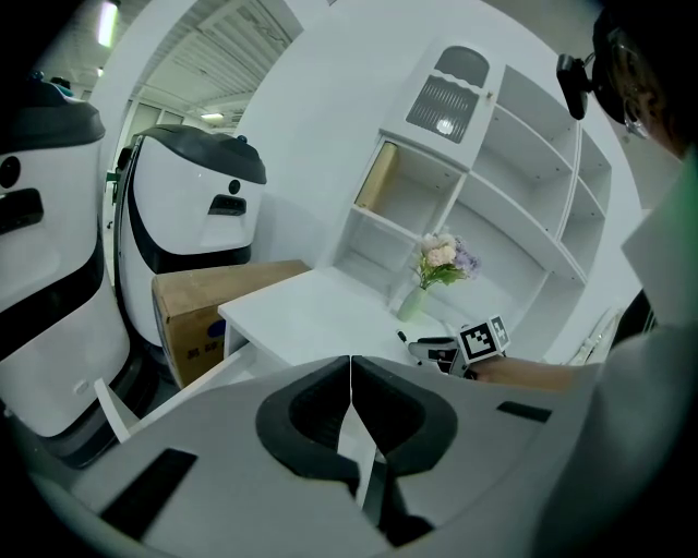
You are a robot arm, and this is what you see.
Between pixel <473, 284> and pixel <265, 318>, the one closer to the camera is pixel <265, 318>.
Measured point to point, pixel <473, 284> and pixel <489, 218> are 313 mm apart.
Pixel <500, 295> has a depth from the camera of 648 mm.
Judging by eye, pixel <402, 380> is 66 mm from the camera.
Checking pixel <206, 226> against pixel <489, 218>, the farther from the camera turns out to be pixel <489, 218>.
From where the picture was taken, pixel <378, 304> is about 554 mm away.
